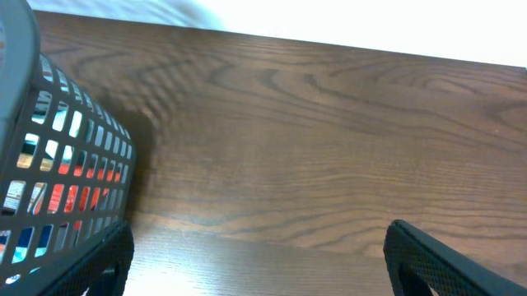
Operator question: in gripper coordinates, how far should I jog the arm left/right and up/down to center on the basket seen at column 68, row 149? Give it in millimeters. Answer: 182 left / 35 down
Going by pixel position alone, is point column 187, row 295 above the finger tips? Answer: no
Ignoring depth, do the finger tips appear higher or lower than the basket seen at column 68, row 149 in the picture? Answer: lower
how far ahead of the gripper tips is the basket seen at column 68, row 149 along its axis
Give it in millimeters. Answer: 153
